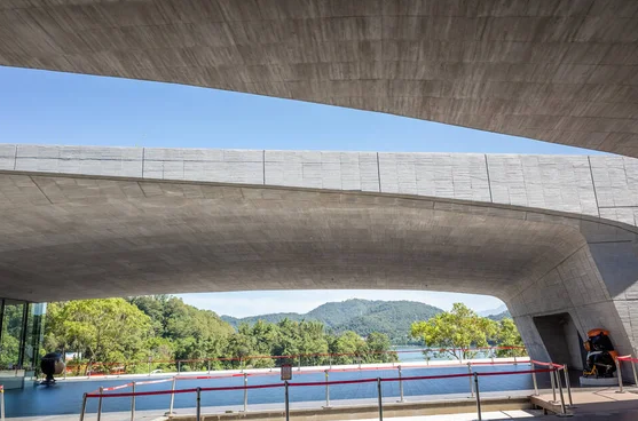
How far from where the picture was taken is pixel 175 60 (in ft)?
19.5

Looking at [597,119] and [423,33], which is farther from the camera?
[597,119]

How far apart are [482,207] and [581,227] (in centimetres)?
316

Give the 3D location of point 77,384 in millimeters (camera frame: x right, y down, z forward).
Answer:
(-12117, 8757, 25775)

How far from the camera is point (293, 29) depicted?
5363mm

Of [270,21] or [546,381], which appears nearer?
[270,21]

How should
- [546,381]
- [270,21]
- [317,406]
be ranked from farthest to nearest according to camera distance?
1. [546,381]
2. [317,406]
3. [270,21]

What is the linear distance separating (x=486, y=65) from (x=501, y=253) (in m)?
14.4

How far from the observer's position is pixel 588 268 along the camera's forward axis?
50.7 ft

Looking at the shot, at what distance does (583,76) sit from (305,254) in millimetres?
15917

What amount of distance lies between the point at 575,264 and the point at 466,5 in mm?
13744

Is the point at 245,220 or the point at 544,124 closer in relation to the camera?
the point at 544,124

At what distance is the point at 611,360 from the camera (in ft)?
48.8

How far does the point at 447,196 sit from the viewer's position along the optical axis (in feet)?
42.1

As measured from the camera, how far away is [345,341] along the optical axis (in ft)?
176

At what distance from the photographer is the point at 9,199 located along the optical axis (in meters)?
13.2

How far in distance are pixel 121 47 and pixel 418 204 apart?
372 inches

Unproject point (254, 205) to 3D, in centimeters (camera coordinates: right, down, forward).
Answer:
(-184, -15, 1465)

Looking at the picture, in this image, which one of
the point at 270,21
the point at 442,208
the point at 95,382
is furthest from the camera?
the point at 95,382

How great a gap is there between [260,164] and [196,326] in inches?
2681

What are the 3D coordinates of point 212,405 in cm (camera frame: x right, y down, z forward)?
(-297, 546, 1432)

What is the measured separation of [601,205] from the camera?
13973 millimetres

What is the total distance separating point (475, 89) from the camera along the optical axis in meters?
6.52
